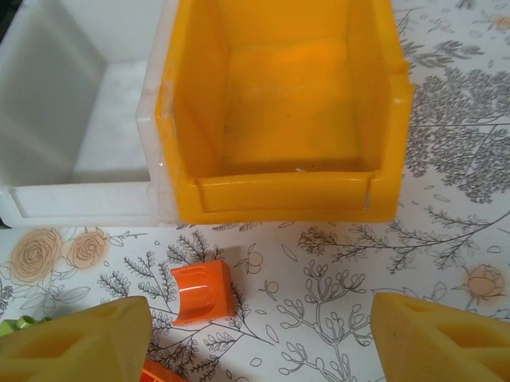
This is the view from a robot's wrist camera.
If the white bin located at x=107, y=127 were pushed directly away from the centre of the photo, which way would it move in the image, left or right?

left

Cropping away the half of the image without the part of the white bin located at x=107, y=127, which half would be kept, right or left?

left

